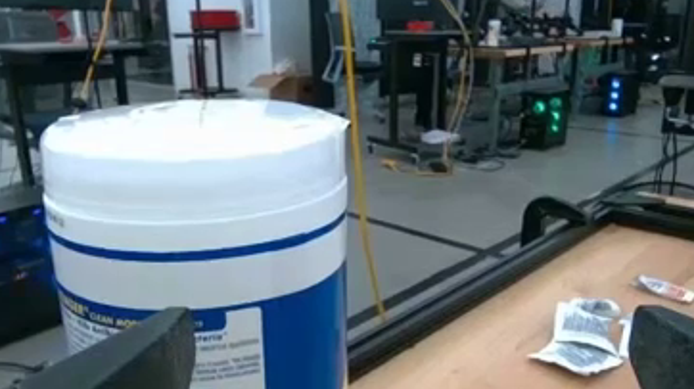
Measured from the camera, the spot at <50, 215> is 0.19 metres away.
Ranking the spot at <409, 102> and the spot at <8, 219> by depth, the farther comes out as the spot at <409, 102>.
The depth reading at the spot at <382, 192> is 3.83 metres.
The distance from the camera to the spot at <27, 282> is 2.11 metres.
